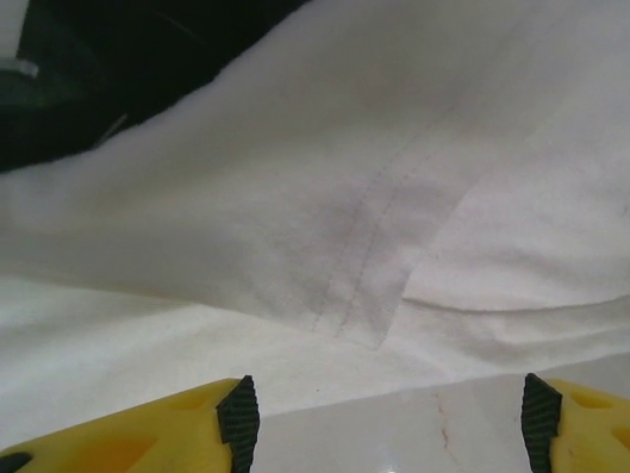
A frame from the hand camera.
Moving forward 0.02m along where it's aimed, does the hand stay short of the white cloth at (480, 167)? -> yes
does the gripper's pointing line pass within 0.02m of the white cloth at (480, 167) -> no
